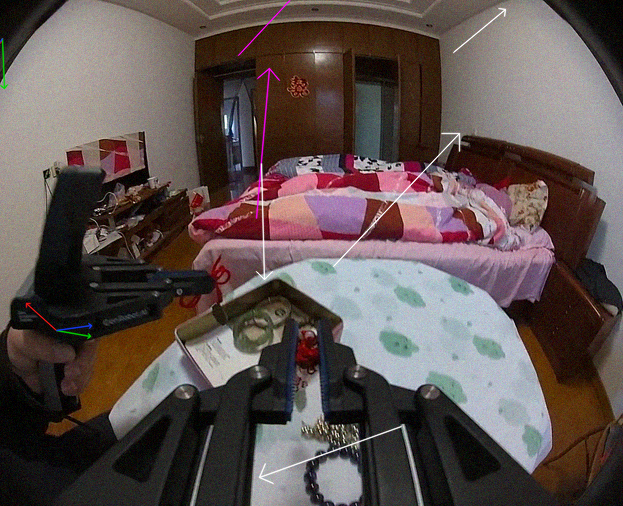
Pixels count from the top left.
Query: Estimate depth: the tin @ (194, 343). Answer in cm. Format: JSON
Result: {"result_cm": 31.6}
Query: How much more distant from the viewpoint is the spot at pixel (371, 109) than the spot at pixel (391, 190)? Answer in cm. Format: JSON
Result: {"result_cm": 209.0}
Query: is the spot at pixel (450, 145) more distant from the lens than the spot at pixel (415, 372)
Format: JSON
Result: {"result": true}
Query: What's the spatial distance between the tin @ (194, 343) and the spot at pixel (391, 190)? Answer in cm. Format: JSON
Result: {"result_cm": 115.4}
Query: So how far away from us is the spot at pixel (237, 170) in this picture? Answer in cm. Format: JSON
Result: {"result_cm": 443.2}
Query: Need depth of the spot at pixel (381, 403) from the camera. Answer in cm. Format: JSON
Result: {"result_cm": 6.1}
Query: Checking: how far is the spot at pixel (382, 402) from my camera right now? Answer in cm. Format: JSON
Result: {"result_cm": 6.1}
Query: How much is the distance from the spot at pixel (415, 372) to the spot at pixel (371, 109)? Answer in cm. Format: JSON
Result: {"result_cm": 413.9}
